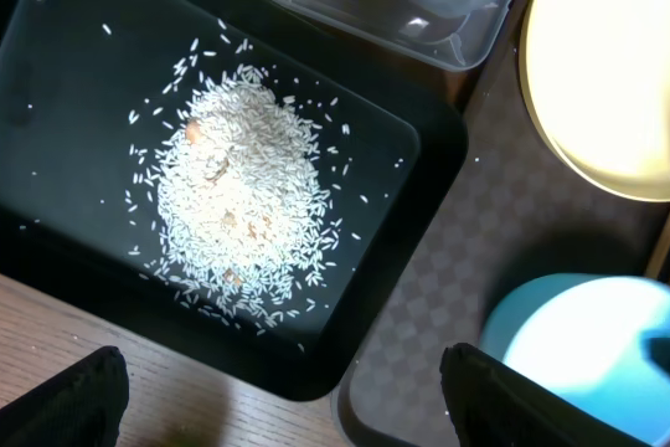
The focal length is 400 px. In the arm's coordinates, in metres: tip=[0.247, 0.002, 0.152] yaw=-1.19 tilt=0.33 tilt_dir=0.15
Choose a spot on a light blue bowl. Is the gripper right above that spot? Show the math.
Light blue bowl: at (572, 324)
Spot straight below the gripper: (261, 243)
Offset right in the image ≈ 0.201 m
Offset up in the image ≈ -0.051 m
Image right, in the arm's axes = (cos(yaw), sin(yaw)) = (cos(-1.19), sin(-1.19)) = (0.372, -0.928)
Image up, in the arm's axes = (-sin(yaw), cos(yaw)) = (0.928, 0.372)
Move = offset right × image right + offset up × image up = 0.201 × (0.372, -0.928) + (-0.051) × (0.928, 0.372) = (0.027, -0.206) m
New position = tip + move = (0.247, 0.002) + (0.027, -0.206) = (0.274, -0.204) m
Length of the move = √(0.027² + (-0.206)²) = 0.208 m
Lined up (within 0.02 m)? 0.208 ≥ 0.02, so no
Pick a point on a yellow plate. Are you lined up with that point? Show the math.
Yellow plate: at (597, 51)
Spot straight below the gripper: (261, 243)
Offset right in the image ≈ 0.206 m
Offset up in the image ≈ 0.120 m
Image right, in the arm's axes = (cos(yaw), sin(yaw)) = (cos(-1.19), sin(-1.19)) = (0.372, -0.928)
Image up, in the arm's axes = (-sin(yaw), cos(yaw)) = (0.928, 0.372)
Move = offset right × image right + offset up × image up = 0.206 × (0.372, -0.928) + 0.120 × (0.928, 0.372) = (0.188, -0.147) m
New position = tip + move = (0.247, 0.002) + (0.188, -0.147) = (0.435, -0.145) m
Length of the move = √(0.188² + (-0.147)²) = 0.239 m
Lined up (within 0.02 m)? 0.239 ≥ 0.02, so no
